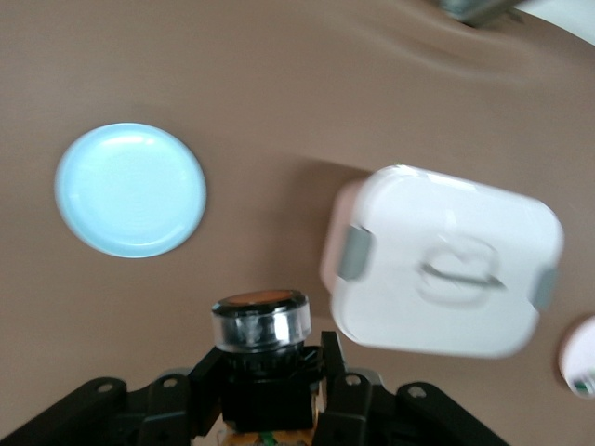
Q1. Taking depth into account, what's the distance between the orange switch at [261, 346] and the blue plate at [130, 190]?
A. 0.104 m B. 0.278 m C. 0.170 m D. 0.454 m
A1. D.

